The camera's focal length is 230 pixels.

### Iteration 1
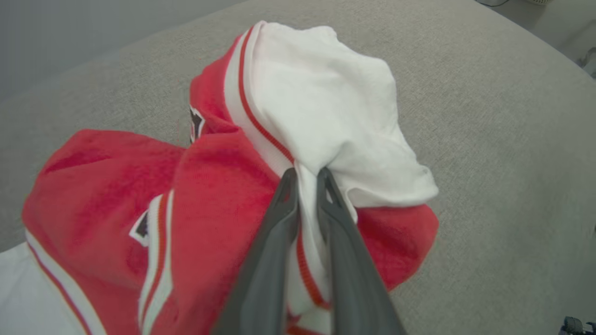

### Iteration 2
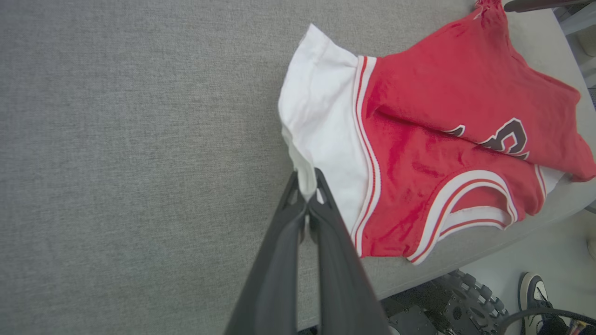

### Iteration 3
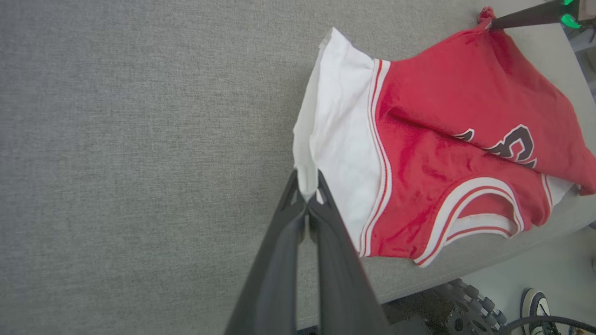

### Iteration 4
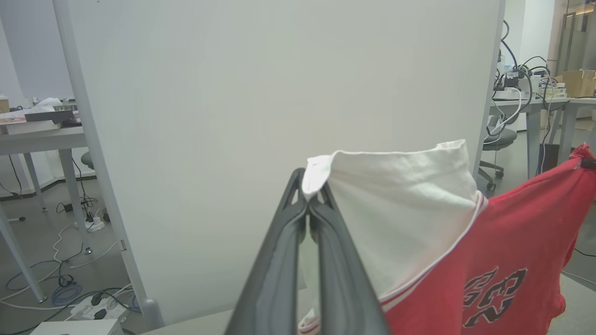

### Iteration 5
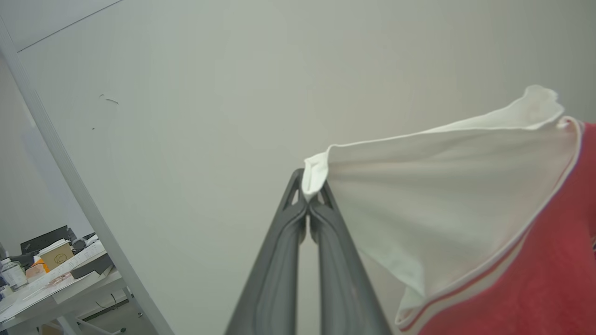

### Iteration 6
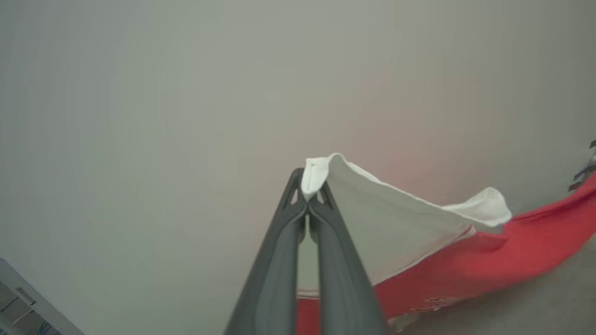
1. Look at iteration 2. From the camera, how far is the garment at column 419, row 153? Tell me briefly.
About 207 millimetres from the camera.
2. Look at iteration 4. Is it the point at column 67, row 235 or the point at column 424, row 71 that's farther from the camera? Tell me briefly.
The point at column 67, row 235, by depth.
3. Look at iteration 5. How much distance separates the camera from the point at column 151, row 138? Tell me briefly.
Looks like 371 millimetres.
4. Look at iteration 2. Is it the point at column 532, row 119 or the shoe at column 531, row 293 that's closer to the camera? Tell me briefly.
The closer one is the point at column 532, row 119.
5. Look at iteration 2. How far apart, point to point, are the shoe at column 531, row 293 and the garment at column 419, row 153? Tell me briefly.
About 827 millimetres apart.
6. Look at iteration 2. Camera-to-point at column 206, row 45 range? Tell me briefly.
About 167 millimetres from the camera.
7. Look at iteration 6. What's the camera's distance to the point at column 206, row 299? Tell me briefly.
Somewhere near 363 millimetres.
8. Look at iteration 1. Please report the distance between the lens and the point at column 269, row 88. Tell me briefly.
110 millimetres or so.
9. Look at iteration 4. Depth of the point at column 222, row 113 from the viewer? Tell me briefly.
The point at column 222, row 113 sits about 552 millimetres away.
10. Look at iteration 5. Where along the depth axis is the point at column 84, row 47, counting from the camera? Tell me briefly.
That's 350 millimetres.
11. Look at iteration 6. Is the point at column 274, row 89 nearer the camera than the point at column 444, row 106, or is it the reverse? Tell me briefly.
the point at column 274, row 89
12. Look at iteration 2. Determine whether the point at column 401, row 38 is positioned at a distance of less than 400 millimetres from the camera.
yep
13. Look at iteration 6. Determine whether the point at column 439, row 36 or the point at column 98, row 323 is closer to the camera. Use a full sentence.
The point at column 439, row 36 is closer to the camera.
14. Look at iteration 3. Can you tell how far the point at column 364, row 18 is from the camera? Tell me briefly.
224 millimetres.
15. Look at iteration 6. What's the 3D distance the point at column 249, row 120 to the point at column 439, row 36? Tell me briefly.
Close to 253 millimetres.
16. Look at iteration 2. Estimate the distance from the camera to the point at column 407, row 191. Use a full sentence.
The camera is 201 millimetres from the point at column 407, row 191.
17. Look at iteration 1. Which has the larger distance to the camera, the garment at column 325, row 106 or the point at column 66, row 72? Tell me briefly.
Farther: the point at column 66, row 72
